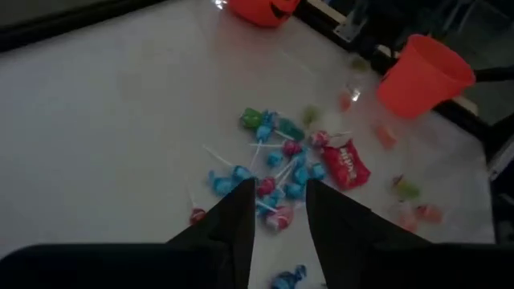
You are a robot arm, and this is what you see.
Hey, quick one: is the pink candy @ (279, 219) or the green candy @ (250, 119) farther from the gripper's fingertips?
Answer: the green candy
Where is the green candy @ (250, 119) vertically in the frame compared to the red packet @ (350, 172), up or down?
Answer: up
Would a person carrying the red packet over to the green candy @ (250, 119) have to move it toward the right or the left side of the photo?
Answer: left
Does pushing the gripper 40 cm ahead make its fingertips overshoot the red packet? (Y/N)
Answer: Y
